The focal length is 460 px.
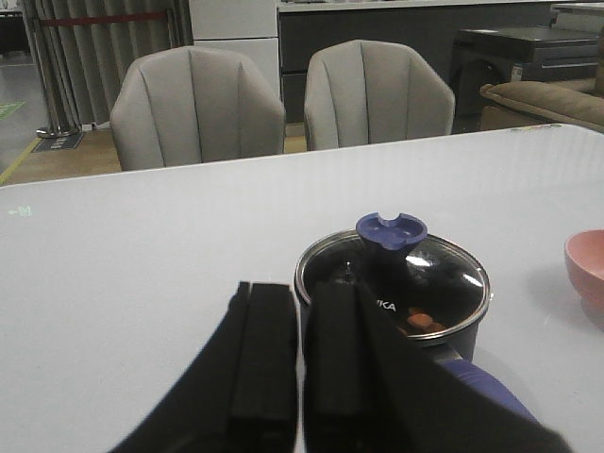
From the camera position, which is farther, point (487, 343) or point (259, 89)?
point (259, 89)

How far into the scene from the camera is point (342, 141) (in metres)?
1.455

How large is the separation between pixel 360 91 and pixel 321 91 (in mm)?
157

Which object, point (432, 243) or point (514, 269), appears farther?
point (514, 269)

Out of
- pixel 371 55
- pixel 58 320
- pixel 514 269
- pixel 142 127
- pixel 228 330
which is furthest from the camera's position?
pixel 371 55

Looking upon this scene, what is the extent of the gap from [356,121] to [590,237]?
988 millimetres

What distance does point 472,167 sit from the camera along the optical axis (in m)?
0.890

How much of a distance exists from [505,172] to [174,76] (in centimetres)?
94.5

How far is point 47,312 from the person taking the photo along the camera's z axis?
1.727 feet

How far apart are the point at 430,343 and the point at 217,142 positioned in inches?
45.58

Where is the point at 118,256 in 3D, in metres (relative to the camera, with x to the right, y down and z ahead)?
(-0.250, 0.069, 0.632)

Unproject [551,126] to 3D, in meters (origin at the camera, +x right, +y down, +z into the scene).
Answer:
(0.590, -0.187, 1.107)

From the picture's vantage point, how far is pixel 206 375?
81 millimetres

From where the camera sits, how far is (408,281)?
1.270 ft

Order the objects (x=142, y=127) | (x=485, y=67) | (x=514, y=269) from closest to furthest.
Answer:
(x=514, y=269) < (x=142, y=127) < (x=485, y=67)

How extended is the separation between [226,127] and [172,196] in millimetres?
627

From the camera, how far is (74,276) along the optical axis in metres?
0.592

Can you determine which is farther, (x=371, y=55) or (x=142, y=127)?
(x=371, y=55)

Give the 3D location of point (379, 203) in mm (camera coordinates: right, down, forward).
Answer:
(127, -4, 762)

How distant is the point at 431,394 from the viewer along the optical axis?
76mm

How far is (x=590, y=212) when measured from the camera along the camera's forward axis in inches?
28.04

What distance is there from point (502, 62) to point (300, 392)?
209.2 centimetres

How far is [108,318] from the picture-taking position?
0.516 meters
